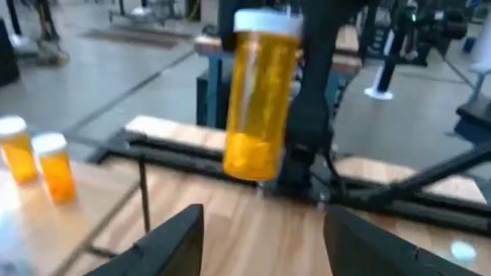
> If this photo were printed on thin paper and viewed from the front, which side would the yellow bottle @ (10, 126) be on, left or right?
left
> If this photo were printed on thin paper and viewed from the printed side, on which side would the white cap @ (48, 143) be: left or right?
left
